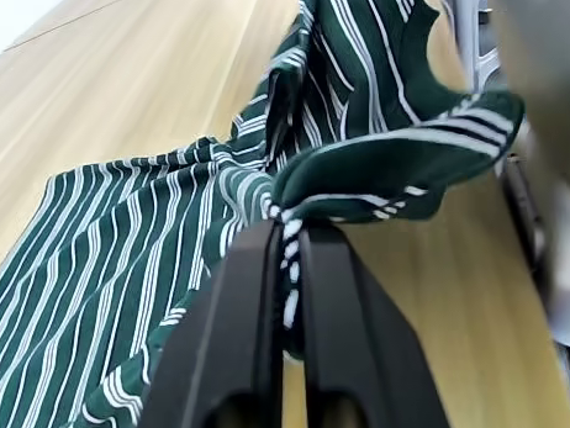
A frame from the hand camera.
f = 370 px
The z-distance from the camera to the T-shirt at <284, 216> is 8.6 cm.
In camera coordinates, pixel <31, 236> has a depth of 31.0 cm.
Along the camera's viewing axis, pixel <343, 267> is 7.2 cm out.
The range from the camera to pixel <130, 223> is 27.3 cm.
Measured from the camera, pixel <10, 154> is 42.3 cm away.
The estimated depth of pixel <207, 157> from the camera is 28.3 cm.
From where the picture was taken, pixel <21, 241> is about 31.0 cm away.
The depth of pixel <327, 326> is 6.2 cm.
